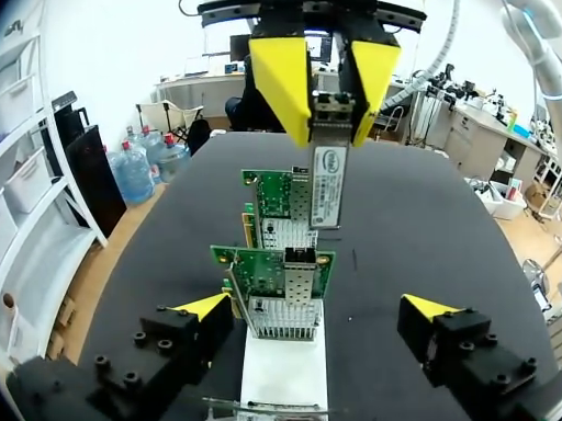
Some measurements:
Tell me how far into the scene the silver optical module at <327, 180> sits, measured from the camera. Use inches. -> It's roughly 4.2 in from the lens.
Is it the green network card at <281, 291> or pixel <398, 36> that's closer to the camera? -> The green network card at <281, 291>, by the look of it.
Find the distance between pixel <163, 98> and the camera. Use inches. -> Roughly 90.9 in from the viewpoint.
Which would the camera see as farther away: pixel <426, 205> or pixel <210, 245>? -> Pixel <426, 205>, by depth.
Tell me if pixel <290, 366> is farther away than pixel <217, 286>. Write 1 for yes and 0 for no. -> 0
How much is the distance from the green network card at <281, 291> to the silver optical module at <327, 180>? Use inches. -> 3.0 in
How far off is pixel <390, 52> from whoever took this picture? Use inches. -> I'd say 4.0 in.
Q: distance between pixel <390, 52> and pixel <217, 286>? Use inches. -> That's roughly 11.3 in.
